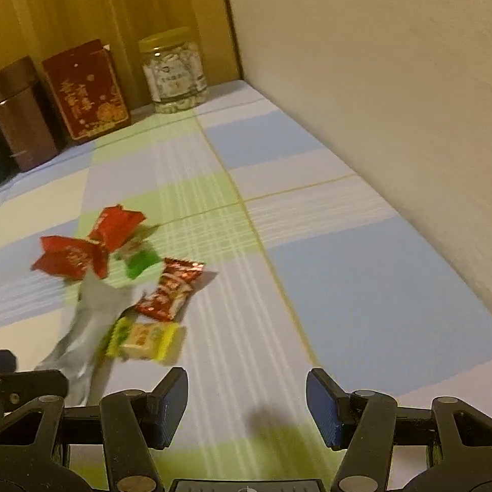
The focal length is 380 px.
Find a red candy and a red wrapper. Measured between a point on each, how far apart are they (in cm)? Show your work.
Red candy: pixel (114, 226), depth ≈ 33.0 cm
Red wrapper: pixel (173, 293), depth ≈ 26.8 cm
Gap across the image ≈ 9.1 cm
Depth gap = 33.0 - 26.8 = 6.2 cm
Total distance = sqrt(gap across the image^2 + depth gap^2) = sqrt(9.1^2 + 6.2^2) = 11.0 cm
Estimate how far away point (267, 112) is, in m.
0.516
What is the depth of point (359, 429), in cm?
7.7
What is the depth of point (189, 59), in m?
0.543
